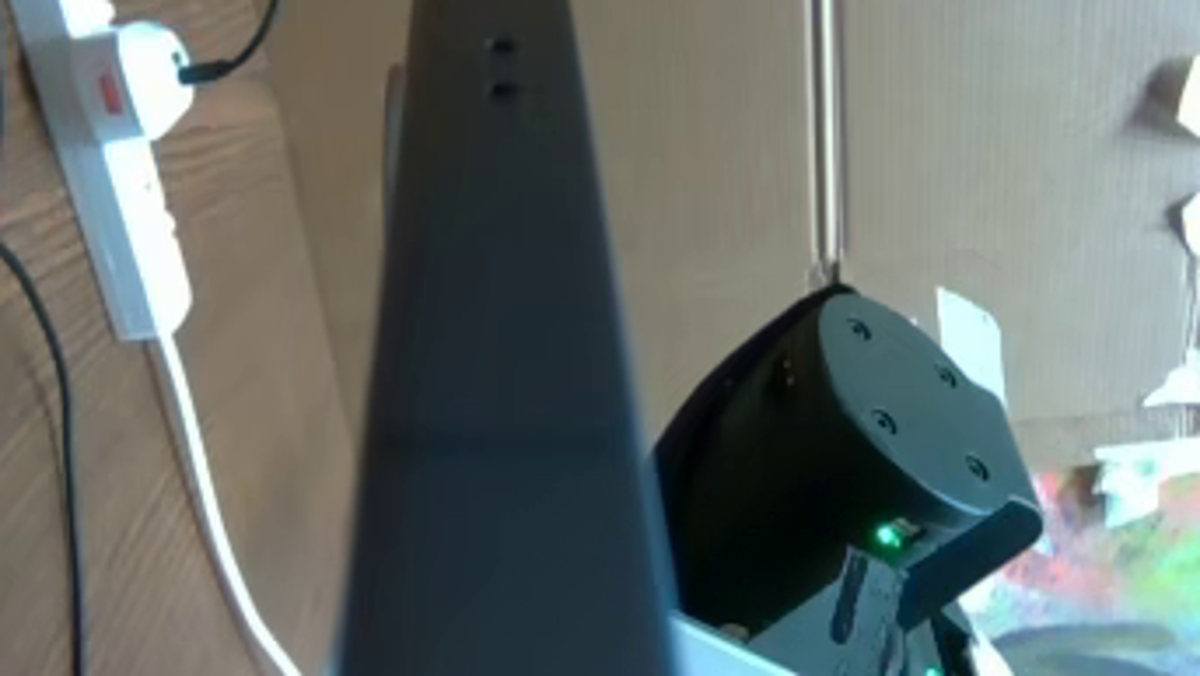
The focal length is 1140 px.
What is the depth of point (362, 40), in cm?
88.9
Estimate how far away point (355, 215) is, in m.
0.952
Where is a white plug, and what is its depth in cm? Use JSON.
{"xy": [103, 68], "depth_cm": 50.9}
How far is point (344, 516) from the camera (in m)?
0.977
